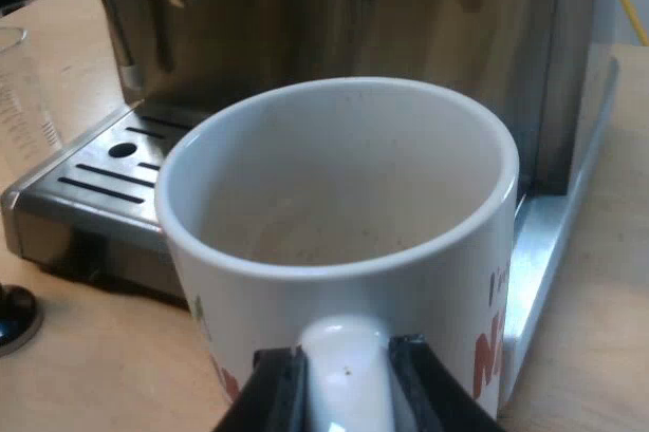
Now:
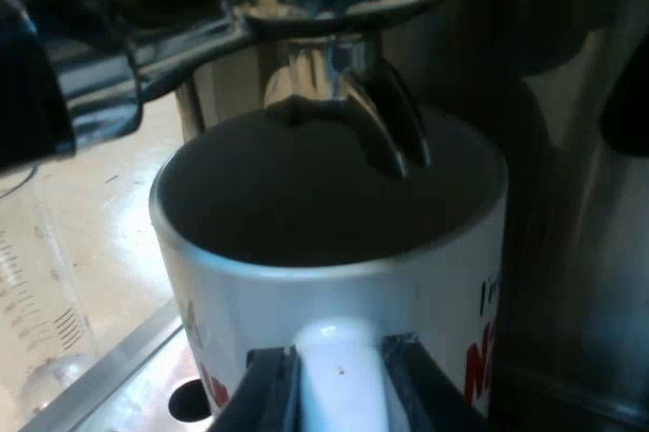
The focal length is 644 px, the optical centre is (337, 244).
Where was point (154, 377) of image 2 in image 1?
[98, 151]
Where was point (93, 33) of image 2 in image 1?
out of view
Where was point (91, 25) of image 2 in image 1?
out of view
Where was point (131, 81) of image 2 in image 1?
out of view
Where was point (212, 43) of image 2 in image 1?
out of view
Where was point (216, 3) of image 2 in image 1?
out of view
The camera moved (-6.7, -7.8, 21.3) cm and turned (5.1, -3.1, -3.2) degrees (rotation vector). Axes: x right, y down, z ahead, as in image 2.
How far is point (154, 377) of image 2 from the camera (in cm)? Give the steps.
Same point in image 1: (98, 151)
Lens distortion: small
Corrected for the turn = (98, 151) rotated by (-5.1, 3.1, 3.2) degrees = (143, 198)
Parallax in y = 198 − 377 = -179 px
Pixels from centre = 198 − 244 = -46 px
Depth = (focal length × move down − pixels from centre × move ahead) / parallax = (644 × (-7.8) − (-46) × 21.3) / (-179) = (-5023.2 − (-979.8)) / (-179) = -4043.4 / (-179) = 22.6 cm
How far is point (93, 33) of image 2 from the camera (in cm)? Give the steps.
Same point in image 1: out of view, so can't triangulate
Depth by eye ≈ 9.6 cm
